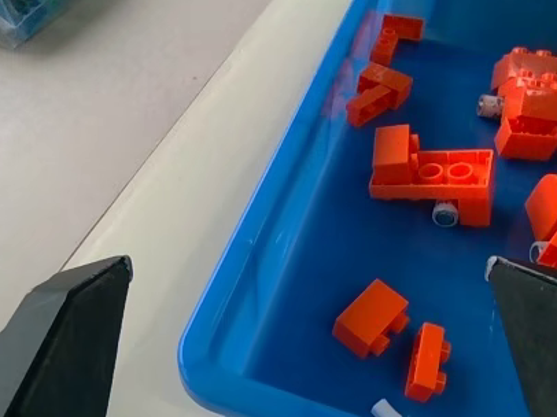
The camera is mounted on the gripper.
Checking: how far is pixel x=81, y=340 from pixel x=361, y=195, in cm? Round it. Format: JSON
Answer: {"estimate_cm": 24}
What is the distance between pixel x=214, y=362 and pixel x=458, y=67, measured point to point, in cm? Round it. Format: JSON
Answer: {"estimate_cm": 30}
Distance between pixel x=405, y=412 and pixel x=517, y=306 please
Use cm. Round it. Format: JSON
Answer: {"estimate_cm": 14}
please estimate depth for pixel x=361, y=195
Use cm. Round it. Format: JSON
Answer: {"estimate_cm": 30}
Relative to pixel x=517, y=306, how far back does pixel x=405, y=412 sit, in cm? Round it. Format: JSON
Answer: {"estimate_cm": 13}
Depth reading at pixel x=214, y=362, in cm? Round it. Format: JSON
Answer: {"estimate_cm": 17}
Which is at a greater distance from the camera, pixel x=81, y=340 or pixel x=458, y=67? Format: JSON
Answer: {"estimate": "pixel x=458, y=67"}
